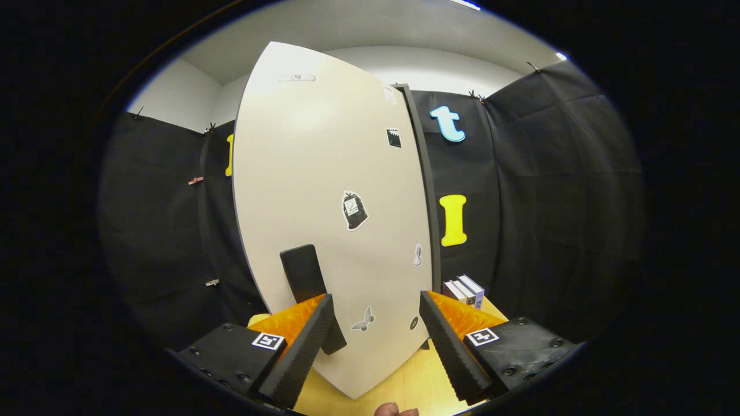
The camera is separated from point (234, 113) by 764 mm.
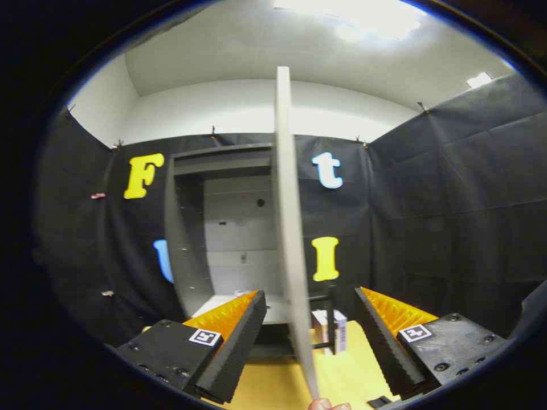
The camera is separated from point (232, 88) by 1192 mm.
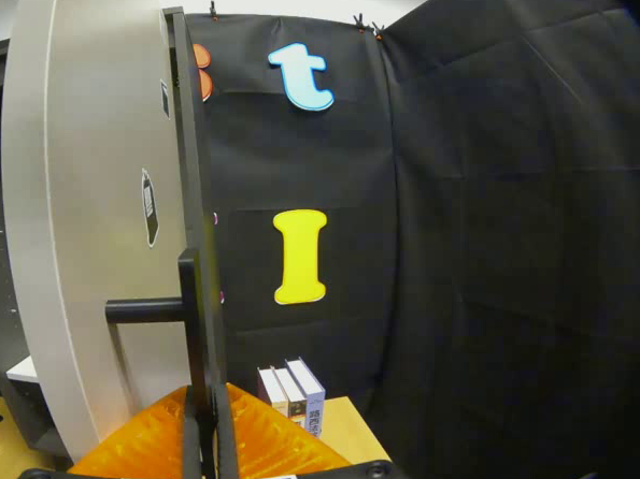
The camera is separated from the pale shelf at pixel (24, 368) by 385 mm.
